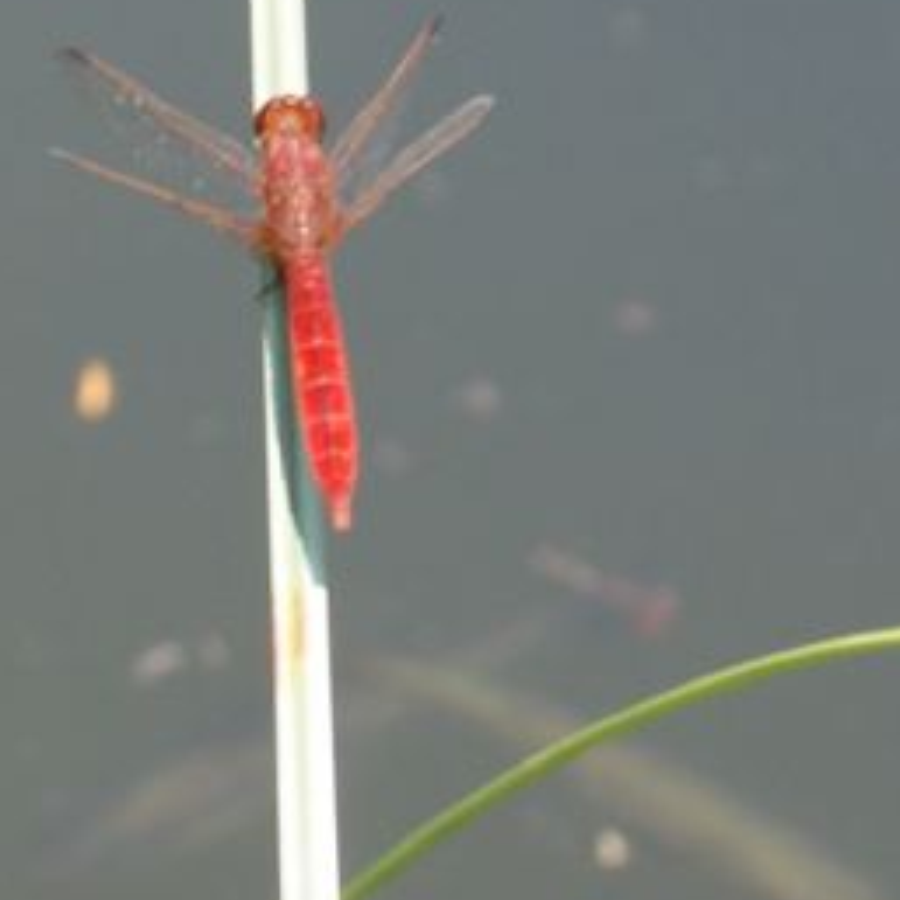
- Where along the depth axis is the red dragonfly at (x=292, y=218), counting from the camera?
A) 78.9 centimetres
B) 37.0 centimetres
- B) 37.0 centimetres
